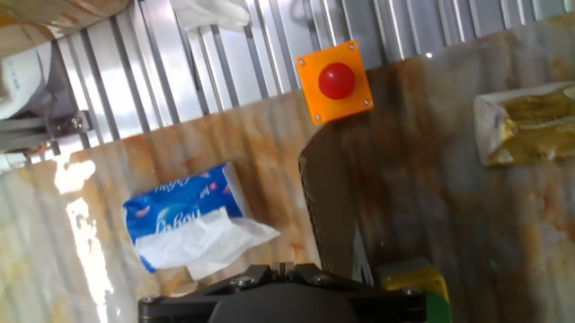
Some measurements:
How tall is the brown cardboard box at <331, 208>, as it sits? Its top is 0.286 metres up.
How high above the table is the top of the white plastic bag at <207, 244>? It reaches 0.059 metres.
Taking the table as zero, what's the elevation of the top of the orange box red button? Its top is 0.091 metres up.
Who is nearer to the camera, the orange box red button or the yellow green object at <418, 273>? The orange box red button is the nearer one.
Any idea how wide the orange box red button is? Just about 0.070 metres.
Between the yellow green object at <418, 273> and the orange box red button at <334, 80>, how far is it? I'd say 0.258 metres.
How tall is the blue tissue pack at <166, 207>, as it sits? I'd say 0.055 metres.
